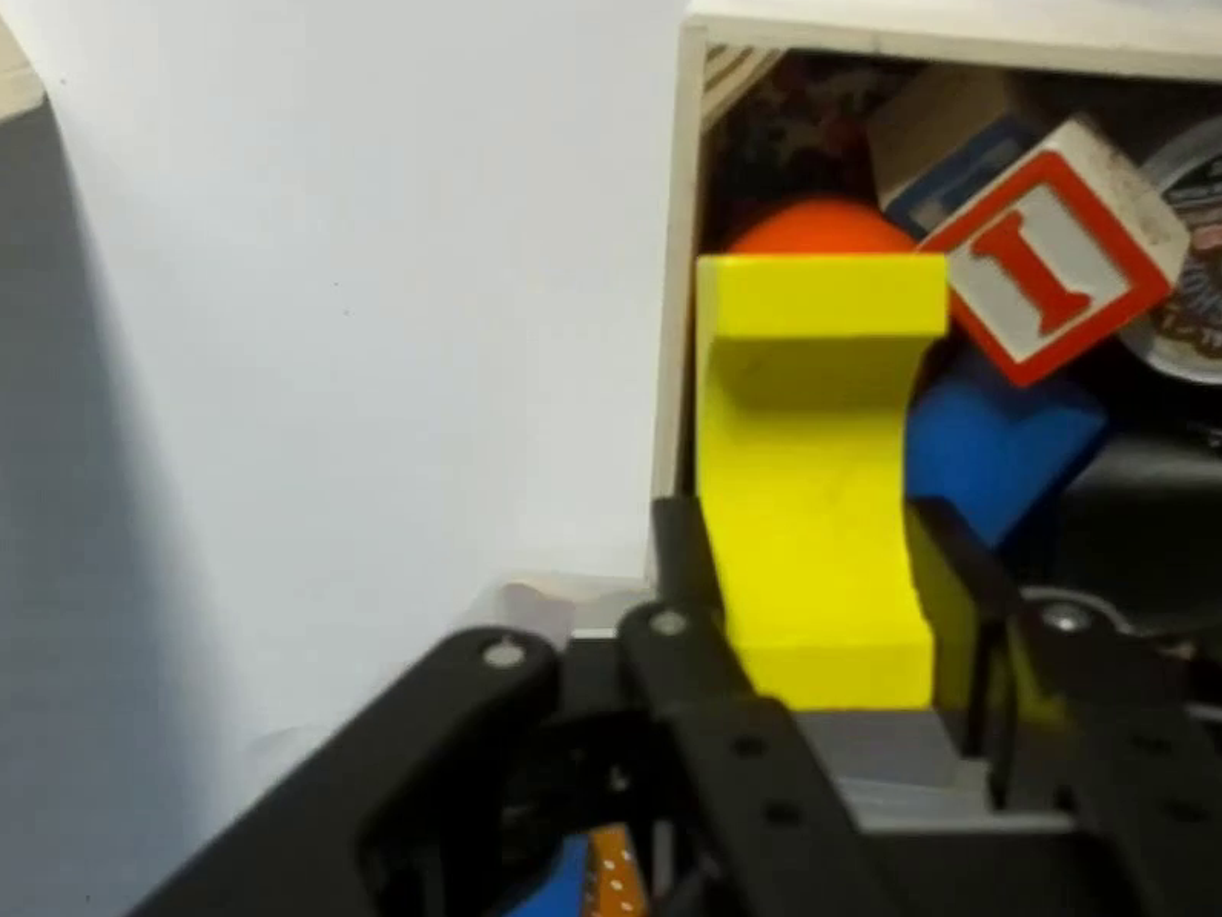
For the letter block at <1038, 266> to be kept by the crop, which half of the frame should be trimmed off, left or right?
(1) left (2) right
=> 1
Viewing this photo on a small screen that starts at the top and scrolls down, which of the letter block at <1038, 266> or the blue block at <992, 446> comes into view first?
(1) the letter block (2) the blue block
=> 1
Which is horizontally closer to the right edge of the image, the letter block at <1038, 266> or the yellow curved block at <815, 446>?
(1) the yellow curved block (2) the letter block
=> 2
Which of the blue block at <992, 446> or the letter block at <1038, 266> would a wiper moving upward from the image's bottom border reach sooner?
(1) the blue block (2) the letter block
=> 1
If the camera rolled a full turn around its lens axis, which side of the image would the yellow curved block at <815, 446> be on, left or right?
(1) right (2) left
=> 1
